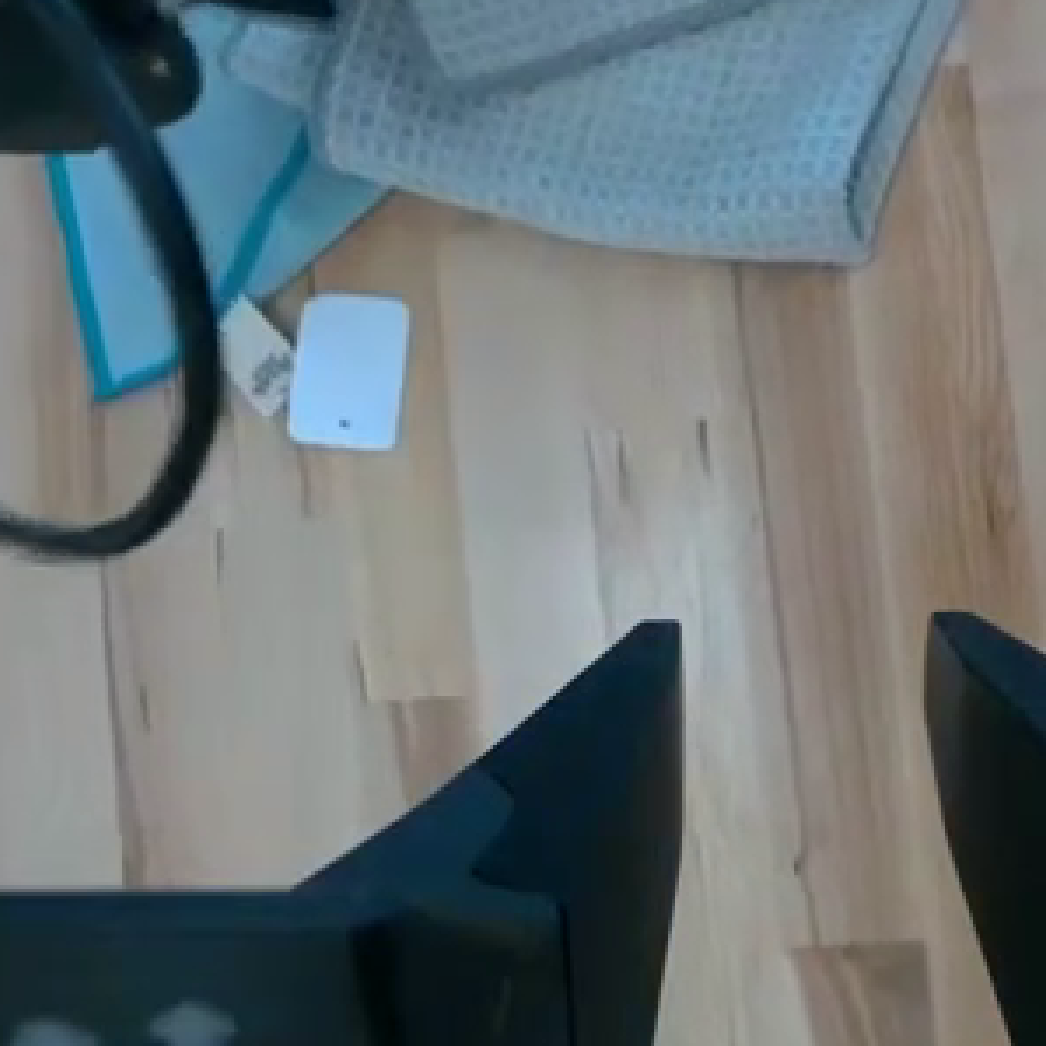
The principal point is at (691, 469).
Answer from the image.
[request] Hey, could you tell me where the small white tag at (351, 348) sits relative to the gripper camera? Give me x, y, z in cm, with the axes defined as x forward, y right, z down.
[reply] [37.2, -11.2, -4.0]
